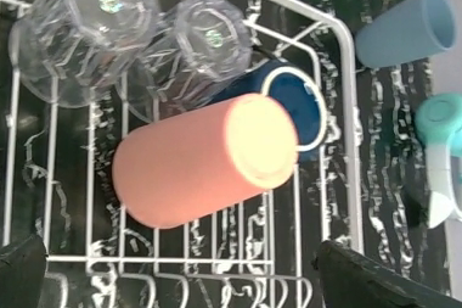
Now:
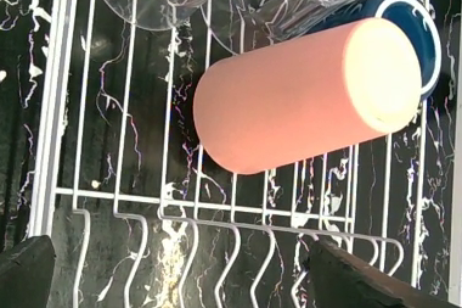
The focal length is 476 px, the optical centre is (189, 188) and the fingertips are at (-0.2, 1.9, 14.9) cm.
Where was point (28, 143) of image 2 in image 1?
out of view
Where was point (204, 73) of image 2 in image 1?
[122, 141]
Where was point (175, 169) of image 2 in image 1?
[105, 228]
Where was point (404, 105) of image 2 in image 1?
[279, 164]
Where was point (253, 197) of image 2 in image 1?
[176, 249]
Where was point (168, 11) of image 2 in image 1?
[84, 91]
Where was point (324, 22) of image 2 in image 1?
[222, 92]
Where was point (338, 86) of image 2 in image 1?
[222, 152]
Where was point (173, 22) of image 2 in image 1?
[91, 98]
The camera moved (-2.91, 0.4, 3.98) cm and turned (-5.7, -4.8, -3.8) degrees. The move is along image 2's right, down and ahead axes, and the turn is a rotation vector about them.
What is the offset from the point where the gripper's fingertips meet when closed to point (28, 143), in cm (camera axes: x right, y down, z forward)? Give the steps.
In image 1: out of view, so can't triangulate
Estimated depth ≈ 29.9 cm
Right of the camera = (x - centre x) * depth / focal length = (28 - 189) * 29.9 / 476 = -10.1 cm
Down from the camera = (y - centre y) * depth / focal length = (143 - 188) * 29.9 / 476 = -2.8 cm
From the fingertips = (right, down, depth) - fingertips = (-10.1, -2.8, 29.9) - (-0.2, 1.9, 14.9) = (-9.9, -4.7, 15.0) cm
Between the fingers? no
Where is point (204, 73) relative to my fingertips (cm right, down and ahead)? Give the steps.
In image 1: (122, 141)
Lens distortion: small
Corrected for the turn = (122, 141) rotated by (5.7, 4.8, 3.8) degrees = (166, 90)
Shift in x = 166 - 204 = -38 px
Pixels from centre = 166 - 189 = -23 px
Depth = (focal length * move right - pixels from centre * move ahead) / shift = (476 * (-2.91) - (-23) * 3.98) / (-38) = (-1385.16 - (-91.54)) / (-38) = -1293.62 / (-38) = 34.0 cm
Right of the camera = (x - centre x) * depth / focal length = (204 - 189) * 34.0 / 476 = 1.1 cm
Down from the camera = (y - centre y) * depth / focal length = (73 - 188) * 34.0 / 476 = -8.2 cm
From the fingertips = (right, down, depth) - fingertips = (1.1, -8.2, 34.0) - (-0.2, 1.9, 14.9) = (1.3, -10.1, 19.1) cm
Between the fingers? no
